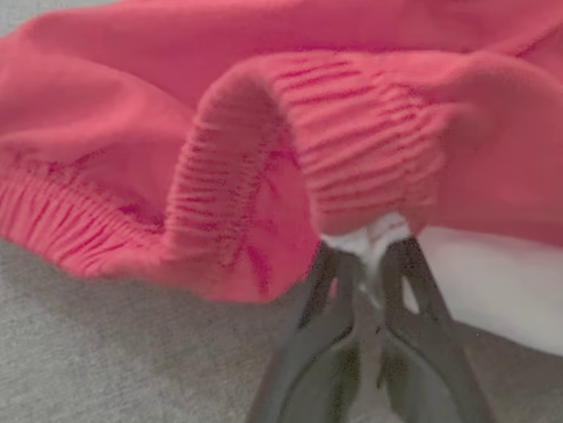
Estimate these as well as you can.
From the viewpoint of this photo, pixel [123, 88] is 5.7 inches away.
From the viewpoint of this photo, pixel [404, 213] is 3.6 inches away.
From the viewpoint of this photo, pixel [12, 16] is 11.2 inches away.
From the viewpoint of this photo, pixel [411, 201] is 3.6 inches away.
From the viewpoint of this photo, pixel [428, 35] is 6.2 inches away.
